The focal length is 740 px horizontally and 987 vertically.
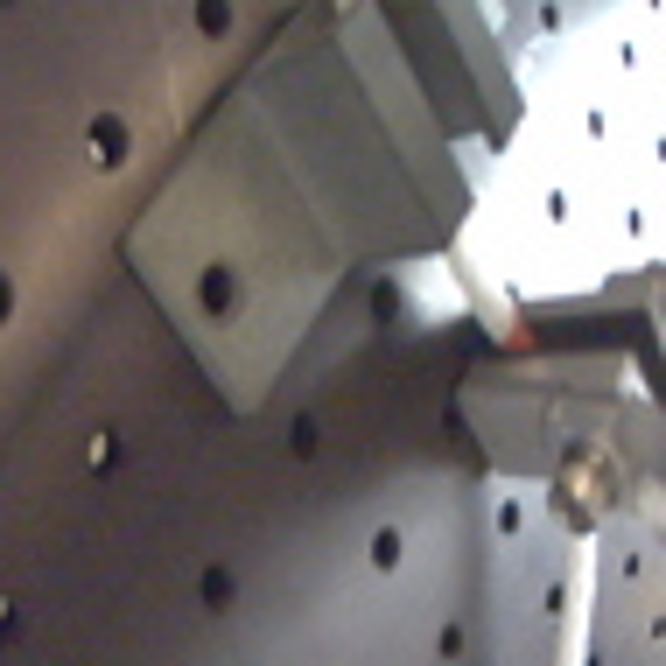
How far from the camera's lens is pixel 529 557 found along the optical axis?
0.529 feet

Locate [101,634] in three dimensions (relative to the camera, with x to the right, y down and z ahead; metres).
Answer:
(-0.035, 0.034, 0.104)

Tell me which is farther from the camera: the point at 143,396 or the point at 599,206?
the point at 599,206

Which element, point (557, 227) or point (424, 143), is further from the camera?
point (557, 227)

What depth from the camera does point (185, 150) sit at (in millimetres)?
111

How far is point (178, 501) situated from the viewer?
0.369 feet

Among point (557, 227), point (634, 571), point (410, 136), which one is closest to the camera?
point (410, 136)

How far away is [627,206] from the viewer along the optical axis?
0.19 metres

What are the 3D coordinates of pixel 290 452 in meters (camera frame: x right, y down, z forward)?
(-0.007, 0.015, 0.125)

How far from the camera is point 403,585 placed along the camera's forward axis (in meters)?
0.14

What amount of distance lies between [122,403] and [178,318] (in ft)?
0.04

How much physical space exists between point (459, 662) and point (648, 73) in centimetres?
13.4

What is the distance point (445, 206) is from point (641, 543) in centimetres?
12.4

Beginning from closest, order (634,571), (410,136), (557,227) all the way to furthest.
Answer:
(410,136)
(557,227)
(634,571)

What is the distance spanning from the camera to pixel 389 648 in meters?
0.14

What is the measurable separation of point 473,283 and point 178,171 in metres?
0.05

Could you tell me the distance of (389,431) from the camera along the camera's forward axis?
137 mm

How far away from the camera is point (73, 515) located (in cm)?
10.2

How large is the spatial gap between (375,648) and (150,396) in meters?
0.06

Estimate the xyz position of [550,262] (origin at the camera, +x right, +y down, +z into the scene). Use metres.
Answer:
(0.050, -0.012, 0.165)

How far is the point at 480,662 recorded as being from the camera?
152mm

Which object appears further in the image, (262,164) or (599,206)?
(599,206)

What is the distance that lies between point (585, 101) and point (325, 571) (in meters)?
0.11
